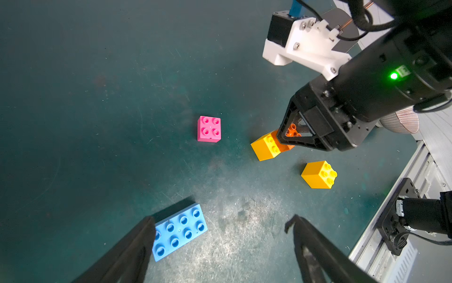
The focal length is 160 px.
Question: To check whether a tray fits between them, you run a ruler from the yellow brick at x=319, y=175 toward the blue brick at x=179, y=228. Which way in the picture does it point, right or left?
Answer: Left

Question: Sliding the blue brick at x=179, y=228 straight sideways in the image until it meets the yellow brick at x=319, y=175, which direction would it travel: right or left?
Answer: Right

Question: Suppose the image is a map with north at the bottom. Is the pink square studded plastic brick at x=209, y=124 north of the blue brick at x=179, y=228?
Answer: No

